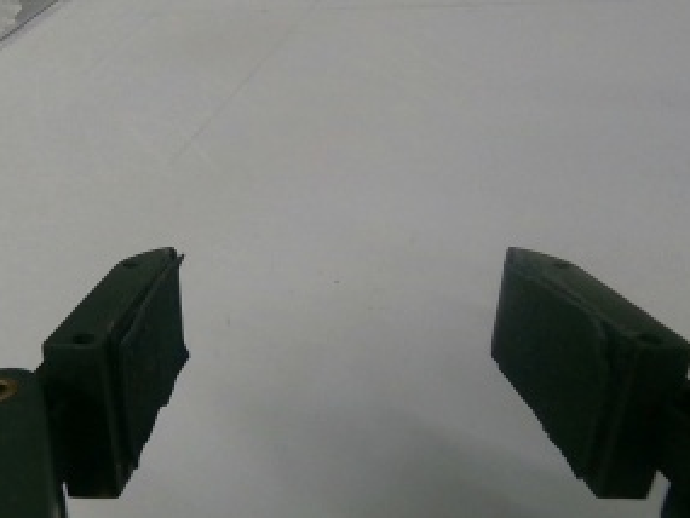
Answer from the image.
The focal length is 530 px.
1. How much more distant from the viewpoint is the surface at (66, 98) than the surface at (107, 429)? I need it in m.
0.222
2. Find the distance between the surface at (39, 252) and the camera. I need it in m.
0.197
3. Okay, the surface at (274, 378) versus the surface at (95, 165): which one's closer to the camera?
surface at (274, 378)
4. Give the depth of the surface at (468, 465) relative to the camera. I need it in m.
0.119
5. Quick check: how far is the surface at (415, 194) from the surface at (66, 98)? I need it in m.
0.221
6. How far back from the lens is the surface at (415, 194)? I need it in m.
0.180
